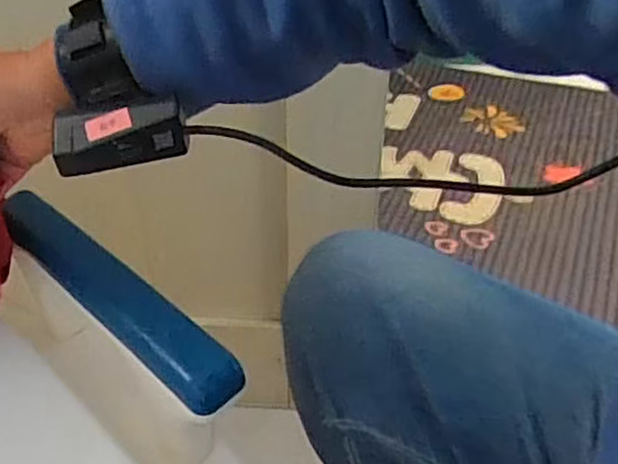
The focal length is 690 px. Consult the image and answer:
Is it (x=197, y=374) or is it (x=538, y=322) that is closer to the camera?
(x=197, y=374)

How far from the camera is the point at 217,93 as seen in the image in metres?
0.375

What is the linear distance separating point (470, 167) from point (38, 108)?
115.4 centimetres

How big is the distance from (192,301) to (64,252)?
1.341 ft

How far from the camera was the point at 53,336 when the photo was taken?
0.551 meters

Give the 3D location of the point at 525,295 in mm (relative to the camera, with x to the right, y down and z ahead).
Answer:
(152, 44, 542)

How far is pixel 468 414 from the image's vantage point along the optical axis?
50.9 cm

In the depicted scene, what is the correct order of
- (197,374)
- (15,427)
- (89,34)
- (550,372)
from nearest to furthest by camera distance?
(89,34)
(197,374)
(15,427)
(550,372)

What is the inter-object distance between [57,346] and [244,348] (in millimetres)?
372

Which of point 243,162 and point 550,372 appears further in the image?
point 243,162

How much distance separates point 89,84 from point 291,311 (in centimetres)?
25.7

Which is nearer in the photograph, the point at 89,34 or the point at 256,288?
the point at 89,34

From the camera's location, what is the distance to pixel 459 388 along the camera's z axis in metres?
0.510

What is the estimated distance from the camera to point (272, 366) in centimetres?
91.1

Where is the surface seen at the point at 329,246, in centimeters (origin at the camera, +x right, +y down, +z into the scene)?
(1.4, 1.0, 54.8)

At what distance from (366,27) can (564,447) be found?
1.029 ft

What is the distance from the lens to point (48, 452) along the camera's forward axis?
0.454m

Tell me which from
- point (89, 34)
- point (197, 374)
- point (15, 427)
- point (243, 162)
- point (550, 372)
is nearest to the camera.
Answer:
point (89, 34)

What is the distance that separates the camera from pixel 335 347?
524mm

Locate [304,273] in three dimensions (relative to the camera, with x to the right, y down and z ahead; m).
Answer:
(-0.006, 0.032, 0.545)

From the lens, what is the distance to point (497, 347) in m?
0.510

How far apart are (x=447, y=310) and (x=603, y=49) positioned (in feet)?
0.867

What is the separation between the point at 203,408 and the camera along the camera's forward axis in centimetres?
38.6
